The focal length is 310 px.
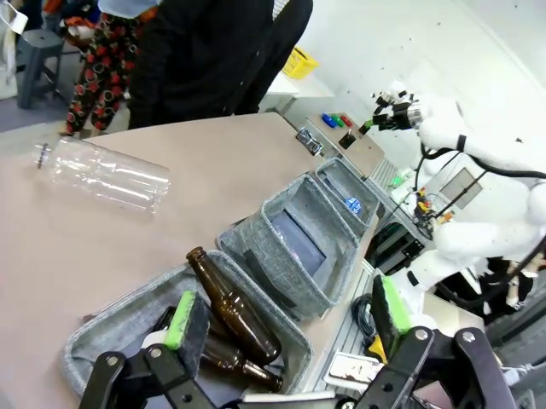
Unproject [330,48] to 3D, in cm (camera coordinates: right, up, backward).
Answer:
(60.6, 169.1, -293.1)

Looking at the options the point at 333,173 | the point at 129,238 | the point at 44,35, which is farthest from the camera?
the point at 44,35

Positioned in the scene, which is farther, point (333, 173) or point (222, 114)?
point (333, 173)

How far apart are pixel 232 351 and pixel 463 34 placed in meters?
3.164

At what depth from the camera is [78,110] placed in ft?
4.566

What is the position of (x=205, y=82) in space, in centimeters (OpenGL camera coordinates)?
(-19.7, 37.0, -83.5)

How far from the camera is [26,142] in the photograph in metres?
1.380

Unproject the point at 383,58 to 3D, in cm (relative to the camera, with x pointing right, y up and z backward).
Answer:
(109.4, 149.8, -269.0)

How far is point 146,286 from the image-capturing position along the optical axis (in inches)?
13.23

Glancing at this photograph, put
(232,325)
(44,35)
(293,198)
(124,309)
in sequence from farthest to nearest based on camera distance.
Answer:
(44,35) → (293,198) → (232,325) → (124,309)

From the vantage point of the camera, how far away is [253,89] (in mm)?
1054

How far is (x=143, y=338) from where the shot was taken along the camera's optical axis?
1.172 ft

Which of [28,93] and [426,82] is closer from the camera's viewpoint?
[28,93]

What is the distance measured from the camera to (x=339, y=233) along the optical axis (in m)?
0.756

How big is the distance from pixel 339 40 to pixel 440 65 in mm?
1064

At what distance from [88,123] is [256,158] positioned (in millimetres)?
1353

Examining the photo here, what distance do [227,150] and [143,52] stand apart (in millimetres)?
362

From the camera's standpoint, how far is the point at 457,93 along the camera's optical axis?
241.7cm

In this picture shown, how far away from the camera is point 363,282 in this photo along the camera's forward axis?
106.7 centimetres

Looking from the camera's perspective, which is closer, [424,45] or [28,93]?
[28,93]

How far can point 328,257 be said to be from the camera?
0.747 m

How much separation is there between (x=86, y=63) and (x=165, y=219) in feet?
4.152

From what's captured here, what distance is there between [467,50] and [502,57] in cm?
37.0
